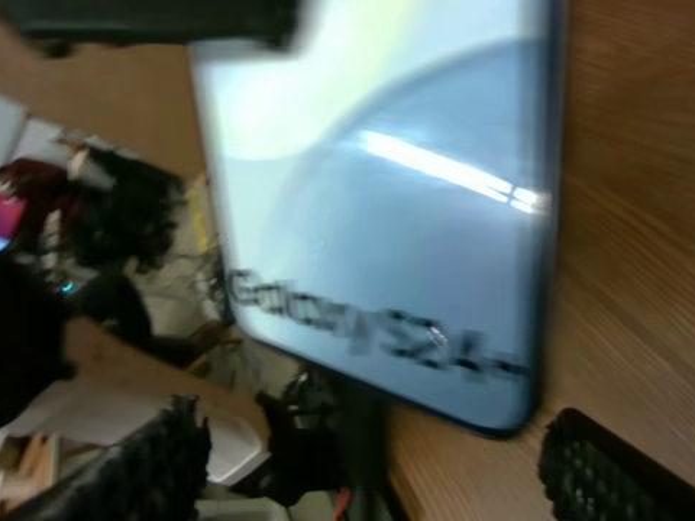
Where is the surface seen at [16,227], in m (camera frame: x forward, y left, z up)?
(2.519, 1.674, 0.166)

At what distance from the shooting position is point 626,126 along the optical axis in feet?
1.346

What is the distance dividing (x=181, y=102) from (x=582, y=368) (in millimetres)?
705

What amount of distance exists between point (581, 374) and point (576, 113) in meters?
0.257

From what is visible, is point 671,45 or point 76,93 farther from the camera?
point 76,93

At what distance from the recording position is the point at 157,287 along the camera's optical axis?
11.083 ft

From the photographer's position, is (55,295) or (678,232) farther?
(678,232)

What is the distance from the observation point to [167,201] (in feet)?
11.584

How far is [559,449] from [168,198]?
12.243 ft

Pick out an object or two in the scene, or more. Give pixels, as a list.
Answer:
- phone (391, 217)

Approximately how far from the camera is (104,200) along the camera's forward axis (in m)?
3.197

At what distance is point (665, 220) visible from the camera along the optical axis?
363mm

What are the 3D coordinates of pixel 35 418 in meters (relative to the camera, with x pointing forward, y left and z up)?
(0.291, 0.183, -0.093)

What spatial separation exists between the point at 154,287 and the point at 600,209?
3384mm

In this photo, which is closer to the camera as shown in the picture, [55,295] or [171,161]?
[55,295]

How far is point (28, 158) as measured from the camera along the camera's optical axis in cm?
315.3

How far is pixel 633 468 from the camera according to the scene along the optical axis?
6.5 cm

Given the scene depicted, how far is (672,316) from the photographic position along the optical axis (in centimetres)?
34.0
